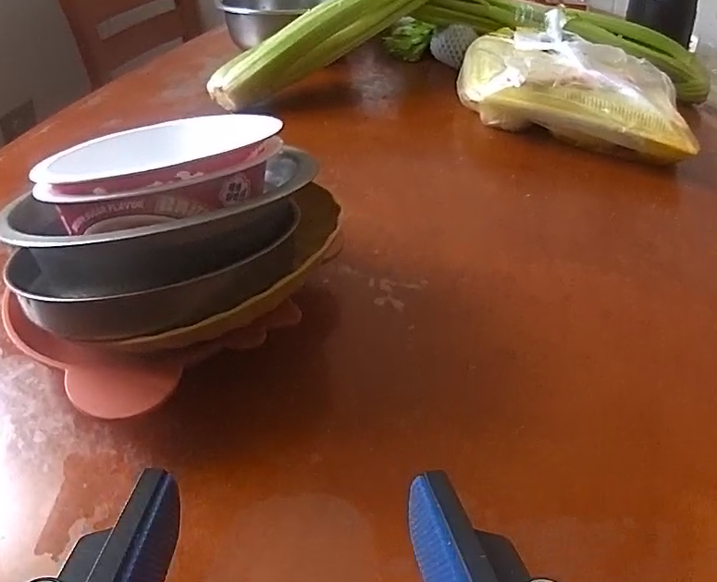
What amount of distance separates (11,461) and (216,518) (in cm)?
9.5

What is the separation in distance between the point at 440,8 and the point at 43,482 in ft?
1.87

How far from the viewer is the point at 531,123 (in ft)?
1.51

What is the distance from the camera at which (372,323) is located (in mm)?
278

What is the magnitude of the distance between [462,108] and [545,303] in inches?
10.49

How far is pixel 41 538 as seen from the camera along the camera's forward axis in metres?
0.18

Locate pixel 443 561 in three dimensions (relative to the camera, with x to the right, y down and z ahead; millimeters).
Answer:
(16, 47, 92)

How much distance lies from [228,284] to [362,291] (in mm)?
111

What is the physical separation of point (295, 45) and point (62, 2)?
767mm

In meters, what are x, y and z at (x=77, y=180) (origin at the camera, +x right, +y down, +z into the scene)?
(-0.101, -0.042, 0.187)

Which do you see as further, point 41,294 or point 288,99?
point 288,99

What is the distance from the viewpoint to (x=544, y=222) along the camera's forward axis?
1.191ft

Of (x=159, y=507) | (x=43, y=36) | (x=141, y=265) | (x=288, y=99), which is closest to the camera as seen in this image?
(x=159, y=507)

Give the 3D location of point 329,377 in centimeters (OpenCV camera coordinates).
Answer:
(-1.3, 3.8, 25.0)

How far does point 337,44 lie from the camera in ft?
1.59

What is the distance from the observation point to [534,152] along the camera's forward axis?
17.42 inches

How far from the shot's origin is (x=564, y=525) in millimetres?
199

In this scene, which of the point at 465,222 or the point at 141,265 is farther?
the point at 465,222

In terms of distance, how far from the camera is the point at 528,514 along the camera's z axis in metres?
0.20

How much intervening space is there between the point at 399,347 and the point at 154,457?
0.12m

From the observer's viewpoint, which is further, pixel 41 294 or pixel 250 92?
pixel 250 92

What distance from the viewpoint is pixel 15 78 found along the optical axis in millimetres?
1093

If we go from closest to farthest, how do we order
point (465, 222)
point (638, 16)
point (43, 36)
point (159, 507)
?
point (159, 507)
point (465, 222)
point (638, 16)
point (43, 36)
